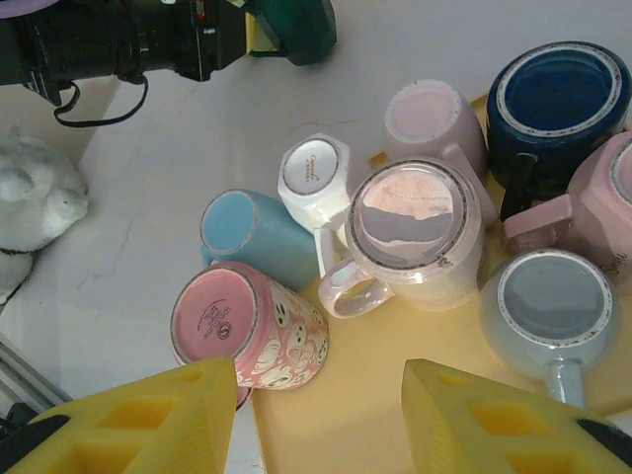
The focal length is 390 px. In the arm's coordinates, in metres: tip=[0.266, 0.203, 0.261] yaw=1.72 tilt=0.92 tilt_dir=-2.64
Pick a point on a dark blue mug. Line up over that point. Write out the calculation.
Dark blue mug: at (558, 101)
Where the gripper would land: (447, 384)
Gap right in the picture ~ 0.101 m
Gap up in the picture ~ 0.174 m
Picture right, in the arm's axes = (cos(yaw), sin(yaw)) = (cos(1.72), sin(1.72)) = (-0.149, 0.989)
Picture up, in the arm's axes = (-sin(yaw), cos(yaw)) = (-0.989, -0.149)
Move = gap right * picture right + gap up * picture up = 0.101 * (-0.149, 0.989) + 0.174 * (-0.989, -0.149) = (-0.187, 0.074) m
New position = tip + move = (0.266, 0.203) + (-0.187, 0.074) = (0.079, 0.277) m
Length of the move = sqrt((-0.187)**2 + 0.074**2) = 0.201 m
Lined up before moving (within 0.02 m)? 0.201 >= 0.02, so no
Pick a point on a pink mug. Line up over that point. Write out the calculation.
Pink mug: at (235, 313)
Where the gripper would land: (447, 384)
Gap right in the picture ~ -0.122 m
Gap up in the picture ~ 0.047 m
Picture right, in the arm's axes = (cos(yaw), sin(yaw)) = (cos(1.72), sin(1.72)) = (-0.149, 0.989)
Picture up, in the arm's axes = (-sin(yaw), cos(yaw)) = (-0.989, -0.149)
Move = gap right * picture right + gap up * picture up = -0.122 * (-0.149, 0.989) + 0.047 * (-0.989, -0.149) = (-0.028, -0.128) m
New position = tip + move = (0.266, 0.203) + (-0.028, -0.128) = (0.238, 0.075) m
Length of the move = sqrt((-0.028)**2 + (-0.128)**2) = 0.131 m
Lined up before moving (within 0.02 m)? 0.131 >= 0.02, so no
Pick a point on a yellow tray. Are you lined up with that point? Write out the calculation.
Yellow tray: at (339, 424)
Where the gripper would land: (447, 384)
Gap right in the picture ~ -0.092 m
Gap up in the picture ~ -0.031 m
Picture right, in the arm's axes = (cos(yaw), sin(yaw)) = (cos(1.72), sin(1.72)) = (-0.149, 0.989)
Picture up, in the arm's axes = (-sin(yaw), cos(yaw)) = (-0.989, -0.149)
Move = gap right * picture right + gap up * picture up = -0.092 * (-0.149, 0.989) + (-0.031) * (-0.989, -0.149) = (0.044, -0.086) m
New position = tip + move = (0.266, 0.203) + (0.044, -0.086) = (0.310, 0.117) m
Length of the move = sqrt(0.044**2 + (-0.086)**2) = 0.097 m
Lined up (within 0.02 m)? 0.097 >= 0.02, so no
